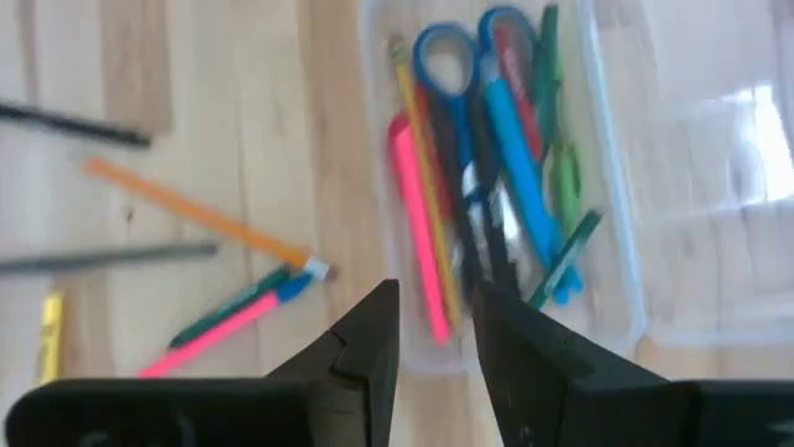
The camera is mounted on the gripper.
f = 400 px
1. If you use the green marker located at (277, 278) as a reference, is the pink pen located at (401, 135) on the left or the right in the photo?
Right.
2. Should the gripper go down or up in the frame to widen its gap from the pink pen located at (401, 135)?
Down.
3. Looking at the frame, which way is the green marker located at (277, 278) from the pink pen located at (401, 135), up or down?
Down.
